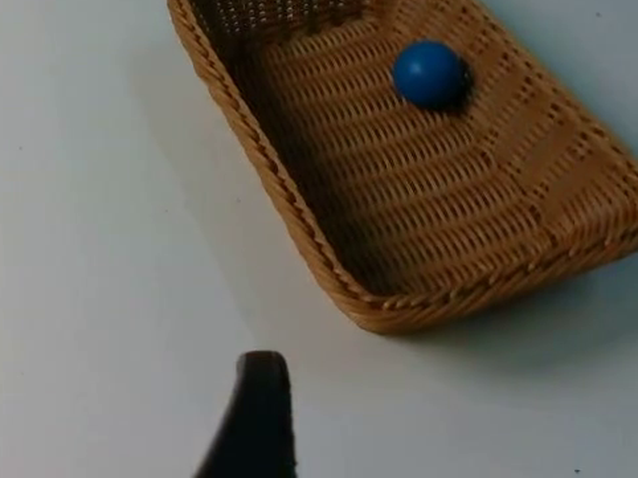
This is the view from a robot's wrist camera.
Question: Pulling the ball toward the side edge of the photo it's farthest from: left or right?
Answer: left

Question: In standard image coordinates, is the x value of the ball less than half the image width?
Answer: no

